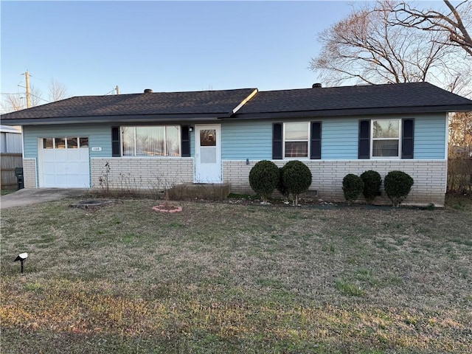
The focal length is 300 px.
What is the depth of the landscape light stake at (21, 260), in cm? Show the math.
Endpoints: (27, 252), (21, 273)
Physical span: about 25.8 cm
Span in the image = sqrt((27 - 21)^2 + (273 - 252)^2) = 22 px
Depth = focal length * physical span / span in the image = 300 * 25.8 / 22 = 351.8 cm
